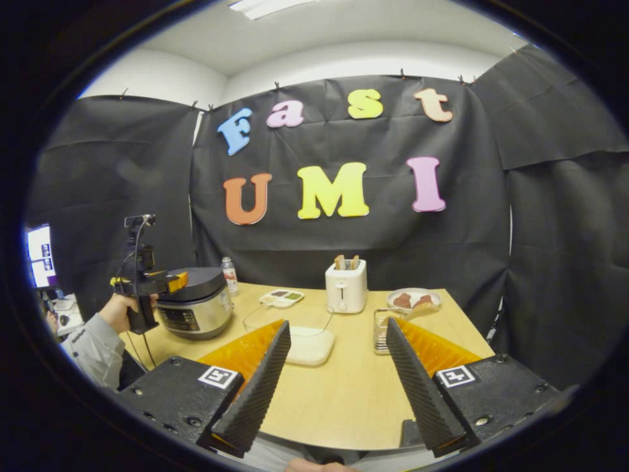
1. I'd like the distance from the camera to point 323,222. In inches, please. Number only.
39.6
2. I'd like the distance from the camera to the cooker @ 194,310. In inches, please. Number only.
17.0
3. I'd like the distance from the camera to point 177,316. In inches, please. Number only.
16.7
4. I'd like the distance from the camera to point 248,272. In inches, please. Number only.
43.7
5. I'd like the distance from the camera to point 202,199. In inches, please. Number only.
45.1
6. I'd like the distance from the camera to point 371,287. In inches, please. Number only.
37.5
